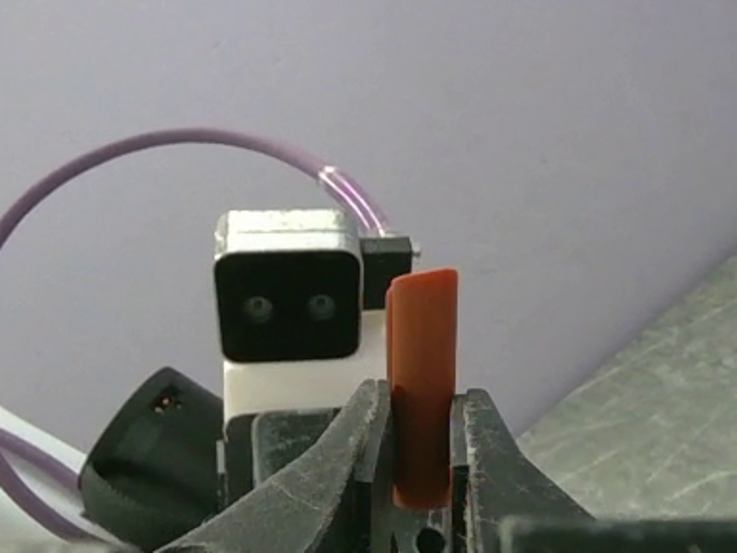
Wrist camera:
distance camera point (x=425, y=483)
A) 14.2 cm
B) 8.6 cm
C) 3.2 cm
D) 5.2 cm
A)
farther from camera: point (x=602, y=490) or point (x=519, y=108)?
A) point (x=519, y=108)
B) point (x=602, y=490)
A)
Please tell me whether point (x=632, y=318) or point (x=701, y=444) is farther from the camera.
A) point (x=632, y=318)
B) point (x=701, y=444)
A)
Point (x=598, y=469) is it farther from camera than point (x=558, y=318)?
A) Yes
B) No
B)
Estimate the distance that separates point (x=602, y=490) and point (x=701, y=444).
A) 2.1 cm
B) 18.0 cm
C) 4.2 cm
D) 8.7 cm
D)
